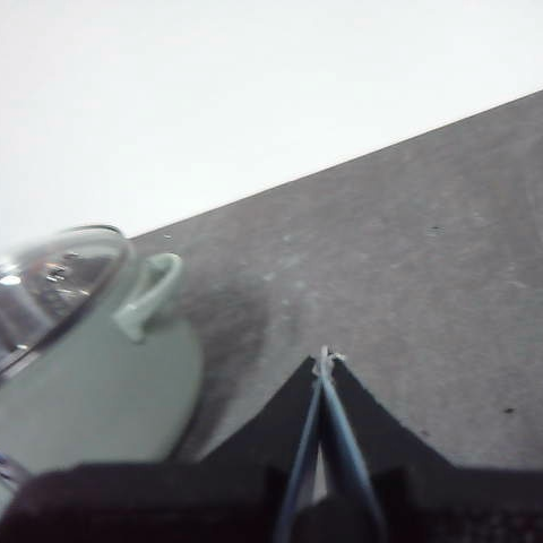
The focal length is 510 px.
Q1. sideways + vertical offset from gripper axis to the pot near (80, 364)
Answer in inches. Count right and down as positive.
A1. (-5.7, 3.5)

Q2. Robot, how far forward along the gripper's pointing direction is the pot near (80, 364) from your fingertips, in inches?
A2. 5.8

